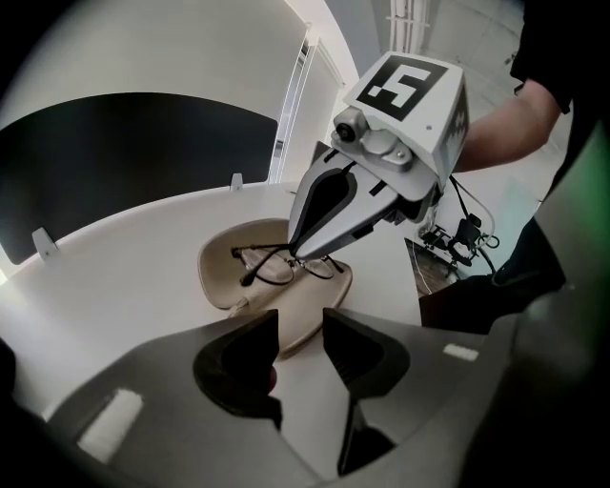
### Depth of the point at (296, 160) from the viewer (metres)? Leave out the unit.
1.07

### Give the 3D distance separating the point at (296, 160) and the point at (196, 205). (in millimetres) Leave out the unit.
960

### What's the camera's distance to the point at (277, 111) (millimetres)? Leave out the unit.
637

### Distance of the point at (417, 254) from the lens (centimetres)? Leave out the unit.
227

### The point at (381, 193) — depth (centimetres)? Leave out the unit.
9

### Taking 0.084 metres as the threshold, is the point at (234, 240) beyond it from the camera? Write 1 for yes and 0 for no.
1

